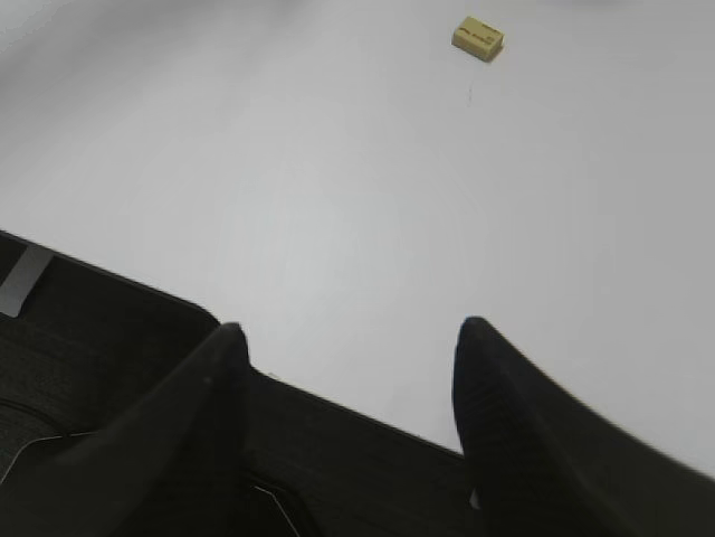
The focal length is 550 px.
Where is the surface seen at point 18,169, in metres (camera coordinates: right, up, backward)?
(-0.232, 0.053, -0.376)

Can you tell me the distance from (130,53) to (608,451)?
0.434m

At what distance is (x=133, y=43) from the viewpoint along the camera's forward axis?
1.371 feet

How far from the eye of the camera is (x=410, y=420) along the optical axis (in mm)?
300

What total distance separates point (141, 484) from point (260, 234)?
289 millimetres

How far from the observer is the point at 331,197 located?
358mm

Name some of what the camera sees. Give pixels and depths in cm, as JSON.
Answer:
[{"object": "yellow eraser block", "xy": [477, 37], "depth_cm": 39.7}]

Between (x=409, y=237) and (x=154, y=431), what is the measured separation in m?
0.275

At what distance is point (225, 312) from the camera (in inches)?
12.96

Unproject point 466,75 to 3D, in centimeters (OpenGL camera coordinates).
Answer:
(7.7, 12.4, -39.6)

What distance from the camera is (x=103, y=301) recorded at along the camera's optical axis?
41.93 inches

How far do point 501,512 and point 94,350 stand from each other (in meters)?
1.074

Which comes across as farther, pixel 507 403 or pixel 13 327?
pixel 13 327

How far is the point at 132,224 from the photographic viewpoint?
1.166 ft

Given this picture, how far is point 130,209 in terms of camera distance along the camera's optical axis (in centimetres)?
36.0

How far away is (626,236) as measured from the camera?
0.340m

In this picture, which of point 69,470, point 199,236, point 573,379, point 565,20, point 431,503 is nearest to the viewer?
point 69,470

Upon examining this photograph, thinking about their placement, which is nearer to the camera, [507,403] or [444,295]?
[507,403]
